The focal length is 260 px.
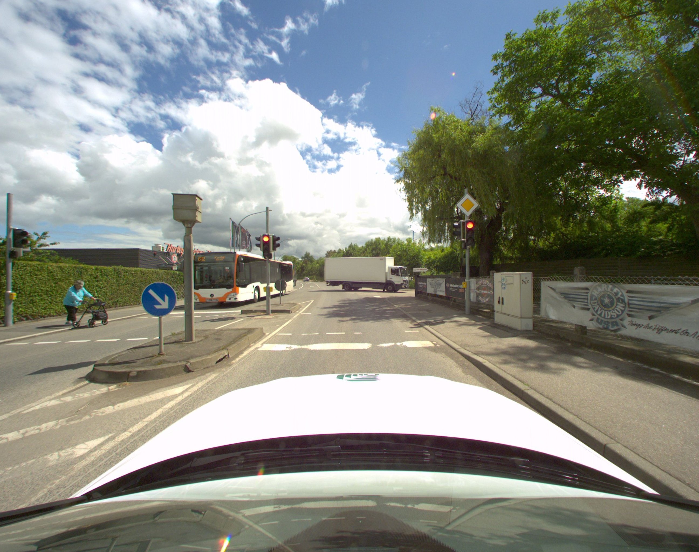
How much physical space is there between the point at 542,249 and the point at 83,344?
76.1 ft

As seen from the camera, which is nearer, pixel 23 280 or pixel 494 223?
pixel 23 280

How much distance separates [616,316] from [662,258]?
40.3 ft

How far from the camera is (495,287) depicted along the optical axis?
719cm

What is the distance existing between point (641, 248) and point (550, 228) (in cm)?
389

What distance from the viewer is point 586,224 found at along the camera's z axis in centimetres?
1884

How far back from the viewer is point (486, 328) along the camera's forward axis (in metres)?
6.57

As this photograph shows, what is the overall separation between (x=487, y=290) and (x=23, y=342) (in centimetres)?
1275

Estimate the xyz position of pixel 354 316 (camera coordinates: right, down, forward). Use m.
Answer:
(0.01, 1.53, 9.76)

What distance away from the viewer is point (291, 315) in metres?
10.0

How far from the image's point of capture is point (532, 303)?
6.15 meters

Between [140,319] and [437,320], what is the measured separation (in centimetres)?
1107

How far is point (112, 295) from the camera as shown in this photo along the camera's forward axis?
1248 cm

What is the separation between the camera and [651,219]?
13.0 m

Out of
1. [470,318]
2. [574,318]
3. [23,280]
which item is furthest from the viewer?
[23,280]

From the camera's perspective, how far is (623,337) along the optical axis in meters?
4.93

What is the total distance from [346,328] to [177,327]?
18.1 ft

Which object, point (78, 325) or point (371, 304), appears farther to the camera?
point (371, 304)

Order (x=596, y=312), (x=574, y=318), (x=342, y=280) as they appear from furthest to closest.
1. (x=342, y=280)
2. (x=574, y=318)
3. (x=596, y=312)

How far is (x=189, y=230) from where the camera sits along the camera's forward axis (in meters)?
5.43

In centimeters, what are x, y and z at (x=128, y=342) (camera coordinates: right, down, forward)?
(-541, 162, 628)

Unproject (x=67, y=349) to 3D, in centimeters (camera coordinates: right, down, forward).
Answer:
(-637, 164, 581)

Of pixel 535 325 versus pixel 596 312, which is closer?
pixel 596 312
